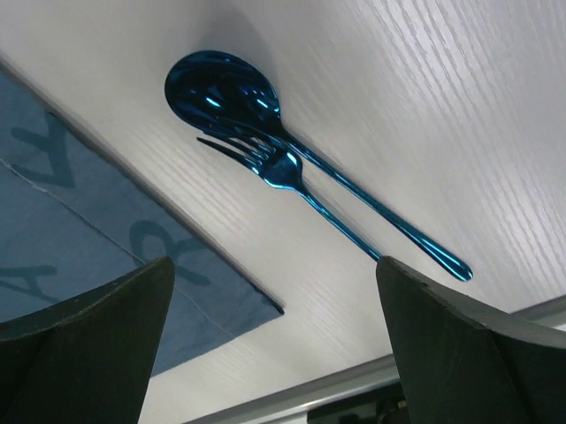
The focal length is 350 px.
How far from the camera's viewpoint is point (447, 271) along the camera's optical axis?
0.735 feet

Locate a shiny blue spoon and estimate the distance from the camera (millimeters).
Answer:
[225,93], 149 millimeters

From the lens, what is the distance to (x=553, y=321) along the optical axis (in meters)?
0.24

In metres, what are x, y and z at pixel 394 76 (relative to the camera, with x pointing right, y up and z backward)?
(0.051, 0.064, -0.158)

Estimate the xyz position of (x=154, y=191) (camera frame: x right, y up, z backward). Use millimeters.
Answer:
(-75, 14, -201)

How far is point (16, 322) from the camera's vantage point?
0.265ft

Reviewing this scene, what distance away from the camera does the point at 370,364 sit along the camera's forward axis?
0.29m

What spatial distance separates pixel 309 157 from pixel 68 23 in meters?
0.13

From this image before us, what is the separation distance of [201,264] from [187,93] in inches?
4.75

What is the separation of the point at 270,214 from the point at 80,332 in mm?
136

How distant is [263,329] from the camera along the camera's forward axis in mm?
271

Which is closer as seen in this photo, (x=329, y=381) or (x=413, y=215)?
(x=413, y=215)

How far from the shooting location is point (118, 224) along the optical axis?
0.22 meters

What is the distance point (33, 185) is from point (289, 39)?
17.0 centimetres

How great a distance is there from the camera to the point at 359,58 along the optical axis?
155 mm

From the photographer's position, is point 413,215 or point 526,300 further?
point 526,300

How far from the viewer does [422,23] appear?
14.5cm

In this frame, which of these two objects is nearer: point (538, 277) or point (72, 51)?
point (72, 51)
